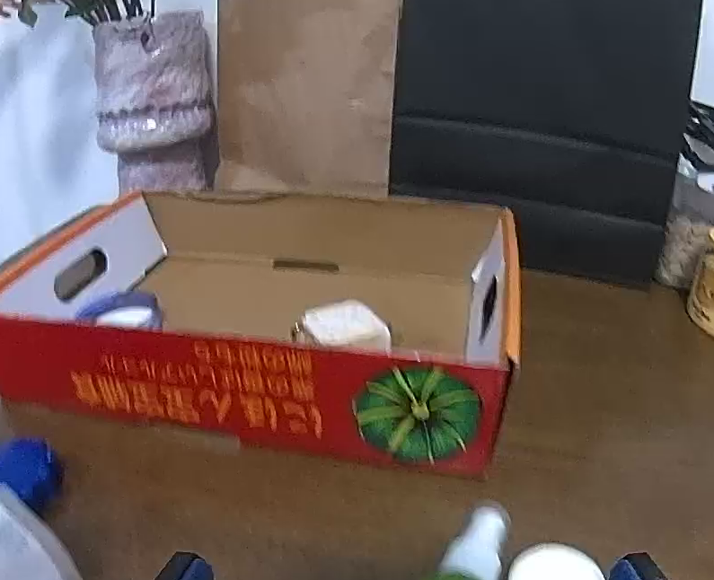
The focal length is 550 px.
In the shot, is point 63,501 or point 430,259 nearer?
point 63,501

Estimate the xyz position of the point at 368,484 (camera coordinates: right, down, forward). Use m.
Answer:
(0.005, 0.092, 0.252)

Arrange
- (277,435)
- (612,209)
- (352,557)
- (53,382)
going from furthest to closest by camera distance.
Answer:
1. (612,209)
2. (53,382)
3. (277,435)
4. (352,557)

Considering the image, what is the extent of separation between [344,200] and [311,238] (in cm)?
4.5

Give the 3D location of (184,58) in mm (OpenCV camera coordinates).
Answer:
(-180, -246, 521)

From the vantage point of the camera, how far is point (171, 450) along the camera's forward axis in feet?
0.896

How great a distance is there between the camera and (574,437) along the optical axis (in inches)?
11.05

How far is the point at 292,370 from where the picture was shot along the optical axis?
0.245 meters

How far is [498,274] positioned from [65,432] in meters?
0.284

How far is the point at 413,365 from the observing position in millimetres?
229

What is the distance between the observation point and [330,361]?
23.7cm

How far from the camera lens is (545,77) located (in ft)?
1.379

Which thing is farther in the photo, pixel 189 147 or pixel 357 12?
pixel 189 147

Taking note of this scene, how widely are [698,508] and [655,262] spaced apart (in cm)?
27.6

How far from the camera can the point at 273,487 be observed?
0.822 feet

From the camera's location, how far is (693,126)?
0.407m

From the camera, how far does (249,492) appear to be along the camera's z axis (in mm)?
247

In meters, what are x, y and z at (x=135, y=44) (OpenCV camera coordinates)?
(-0.223, -0.255, 0.486)

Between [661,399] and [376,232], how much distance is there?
0.250 metres

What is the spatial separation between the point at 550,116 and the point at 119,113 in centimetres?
41.4

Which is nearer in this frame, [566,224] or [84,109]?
[566,224]

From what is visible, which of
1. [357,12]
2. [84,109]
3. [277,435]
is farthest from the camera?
[84,109]

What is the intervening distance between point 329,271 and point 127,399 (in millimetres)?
223
